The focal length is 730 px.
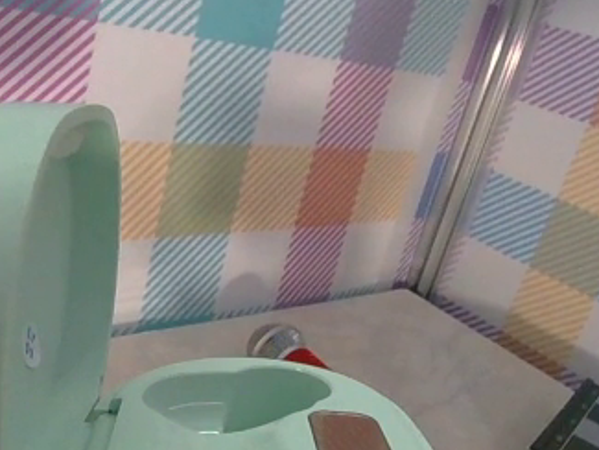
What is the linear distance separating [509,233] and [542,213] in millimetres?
48

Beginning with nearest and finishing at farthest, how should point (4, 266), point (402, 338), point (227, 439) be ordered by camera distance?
point (4, 266) < point (227, 439) < point (402, 338)

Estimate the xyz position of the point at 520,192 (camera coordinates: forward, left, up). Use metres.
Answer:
(0.881, -0.262, 0.037)

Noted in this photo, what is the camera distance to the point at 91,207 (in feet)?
0.305

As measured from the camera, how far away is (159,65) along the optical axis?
0.572 meters

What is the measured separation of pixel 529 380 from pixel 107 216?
73.1 cm

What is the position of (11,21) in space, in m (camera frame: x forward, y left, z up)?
(0.479, 0.192, 0.136)

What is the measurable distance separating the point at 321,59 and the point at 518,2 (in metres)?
0.289

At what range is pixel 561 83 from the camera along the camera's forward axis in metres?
0.843

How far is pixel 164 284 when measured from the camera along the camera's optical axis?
66.4 centimetres

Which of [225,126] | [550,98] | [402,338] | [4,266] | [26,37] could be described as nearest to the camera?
[4,266]

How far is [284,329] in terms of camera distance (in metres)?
0.604

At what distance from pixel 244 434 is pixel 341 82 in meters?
0.669

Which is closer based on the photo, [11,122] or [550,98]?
[11,122]

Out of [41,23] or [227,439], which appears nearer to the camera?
[227,439]

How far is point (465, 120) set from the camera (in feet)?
2.925

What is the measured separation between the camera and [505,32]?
0.857m

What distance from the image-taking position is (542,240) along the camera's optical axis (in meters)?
0.865

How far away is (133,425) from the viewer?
0.079 m

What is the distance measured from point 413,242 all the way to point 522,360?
21.2cm

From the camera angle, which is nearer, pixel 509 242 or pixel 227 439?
pixel 227 439

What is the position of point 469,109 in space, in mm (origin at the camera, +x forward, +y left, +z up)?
(887, -202, 137)

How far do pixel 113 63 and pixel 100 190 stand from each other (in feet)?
1.570
